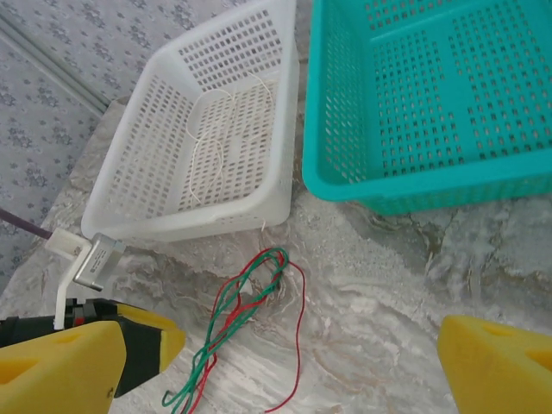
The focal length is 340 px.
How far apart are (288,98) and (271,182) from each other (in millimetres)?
103

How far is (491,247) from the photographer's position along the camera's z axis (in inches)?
11.04

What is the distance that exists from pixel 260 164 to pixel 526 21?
34.2 cm

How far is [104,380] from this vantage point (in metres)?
0.086

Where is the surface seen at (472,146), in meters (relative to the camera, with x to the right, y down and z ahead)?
(0.191, -0.060, 0.327)

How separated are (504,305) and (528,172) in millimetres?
117

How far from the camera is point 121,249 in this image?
0.284 meters

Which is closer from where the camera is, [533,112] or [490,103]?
[533,112]

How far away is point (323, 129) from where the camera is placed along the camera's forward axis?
0.299 meters

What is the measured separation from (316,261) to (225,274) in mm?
114

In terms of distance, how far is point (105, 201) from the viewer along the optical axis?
0.417 m

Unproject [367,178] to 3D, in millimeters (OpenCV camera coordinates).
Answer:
(95, -30, 353)

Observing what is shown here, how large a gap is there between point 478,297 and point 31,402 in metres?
0.294

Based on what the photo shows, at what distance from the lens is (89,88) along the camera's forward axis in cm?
80.5

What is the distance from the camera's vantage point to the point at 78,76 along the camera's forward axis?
0.779 m

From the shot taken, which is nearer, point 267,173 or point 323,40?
point 267,173

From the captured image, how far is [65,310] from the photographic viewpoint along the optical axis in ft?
0.864

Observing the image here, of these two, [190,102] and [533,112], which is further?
[190,102]

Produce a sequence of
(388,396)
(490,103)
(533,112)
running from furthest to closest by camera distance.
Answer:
1. (490,103)
2. (533,112)
3. (388,396)

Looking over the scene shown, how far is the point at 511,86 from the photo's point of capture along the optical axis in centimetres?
33.8

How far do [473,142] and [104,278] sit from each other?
361mm

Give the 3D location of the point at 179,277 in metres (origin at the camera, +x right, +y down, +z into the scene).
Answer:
(-0.124, 0.089, 0.427)

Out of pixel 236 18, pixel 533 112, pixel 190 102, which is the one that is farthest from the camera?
pixel 190 102
